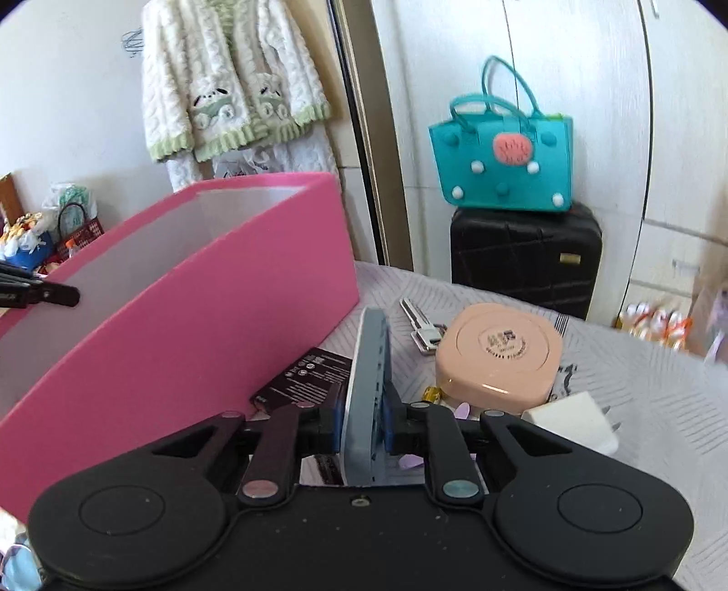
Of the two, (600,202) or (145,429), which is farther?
(600,202)

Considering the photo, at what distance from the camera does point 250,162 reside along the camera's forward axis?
1333 mm

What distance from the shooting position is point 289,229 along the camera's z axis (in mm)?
203

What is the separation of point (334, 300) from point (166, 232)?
0.706 ft

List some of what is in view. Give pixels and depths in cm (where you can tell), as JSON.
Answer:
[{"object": "pink box", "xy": [191, 309], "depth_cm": 15.8}, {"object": "thin grey disc", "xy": [370, 378]}, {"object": "peach round case", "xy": [498, 355], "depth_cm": 18.2}, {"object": "white charger", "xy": [576, 421], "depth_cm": 14.3}, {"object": "black card", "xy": [303, 378], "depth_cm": 21.8}, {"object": "teal felt bag", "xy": [501, 164], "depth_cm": 63.3}]

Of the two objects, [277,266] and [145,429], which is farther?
[277,266]

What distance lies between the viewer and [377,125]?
3.541ft

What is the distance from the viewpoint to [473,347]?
19.1 cm

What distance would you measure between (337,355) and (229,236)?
0.109 meters

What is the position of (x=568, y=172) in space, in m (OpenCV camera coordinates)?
(0.439, -0.299, 0.568)

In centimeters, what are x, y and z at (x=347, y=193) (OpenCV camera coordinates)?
(-4.9, -47.3, 127.0)

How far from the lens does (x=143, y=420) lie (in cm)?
14.3

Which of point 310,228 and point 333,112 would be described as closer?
point 310,228

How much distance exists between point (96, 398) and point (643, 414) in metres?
0.300

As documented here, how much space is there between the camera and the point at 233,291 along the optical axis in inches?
7.02

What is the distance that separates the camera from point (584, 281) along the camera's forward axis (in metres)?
0.645

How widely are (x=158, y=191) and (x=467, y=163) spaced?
4.345 feet

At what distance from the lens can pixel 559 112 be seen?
2.027 feet
